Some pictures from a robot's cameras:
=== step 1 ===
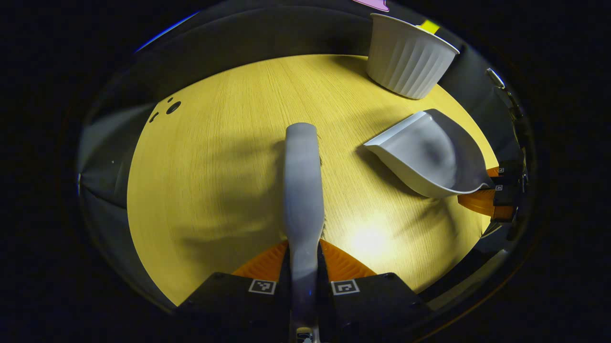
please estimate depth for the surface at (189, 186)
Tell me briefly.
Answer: Depth: 0.162 meters.
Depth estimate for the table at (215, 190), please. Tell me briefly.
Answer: That's 0.162 meters.
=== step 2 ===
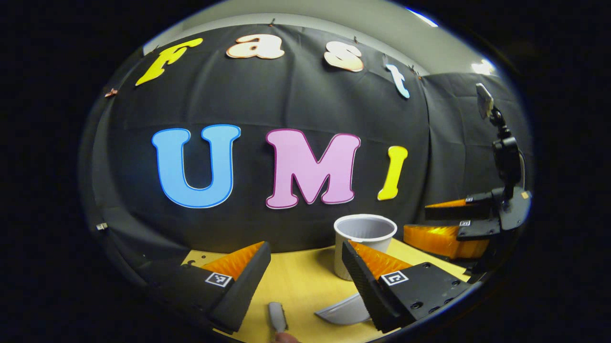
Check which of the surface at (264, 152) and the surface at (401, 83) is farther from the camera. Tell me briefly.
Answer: The farther one is the surface at (401, 83).
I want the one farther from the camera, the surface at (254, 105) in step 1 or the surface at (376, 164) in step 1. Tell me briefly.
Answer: The surface at (254, 105) in step 1 is further away.
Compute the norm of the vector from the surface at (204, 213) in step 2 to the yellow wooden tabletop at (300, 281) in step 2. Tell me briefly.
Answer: It's about 0.419 meters.
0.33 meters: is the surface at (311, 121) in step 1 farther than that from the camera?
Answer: nope
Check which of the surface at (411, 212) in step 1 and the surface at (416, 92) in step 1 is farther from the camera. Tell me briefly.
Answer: The surface at (416, 92) in step 1, it's more distant.
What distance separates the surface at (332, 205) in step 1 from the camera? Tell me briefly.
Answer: That's 0.162 meters.
